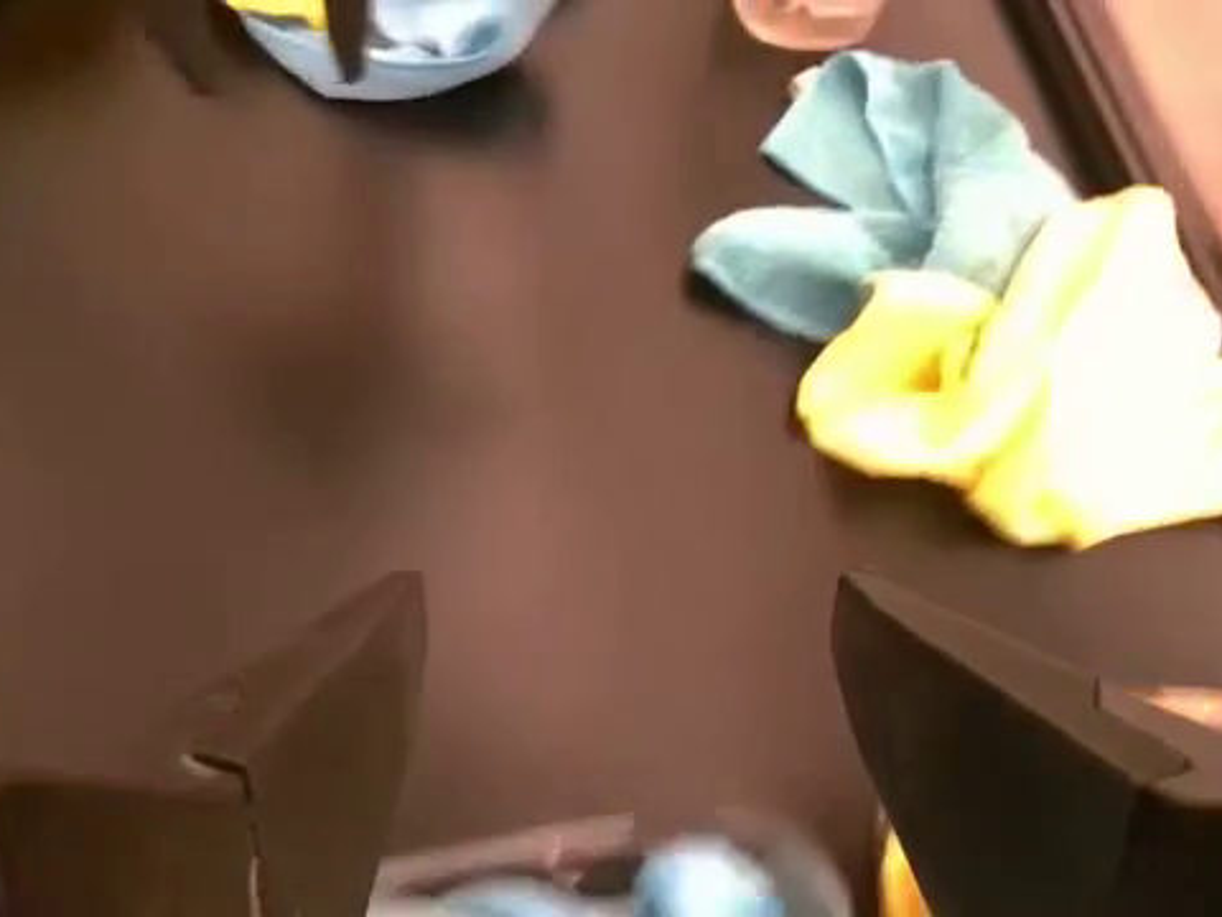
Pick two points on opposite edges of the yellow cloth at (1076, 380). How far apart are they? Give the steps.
Real span ≈ 13.7 cm
Endpoints: (1046, 222), (1107, 535)
Apparent span = √((1107 - 1046)² + (535 - 222)²) = 319 px
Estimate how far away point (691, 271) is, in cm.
38.6
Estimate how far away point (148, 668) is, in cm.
30.0
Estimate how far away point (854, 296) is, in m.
0.358
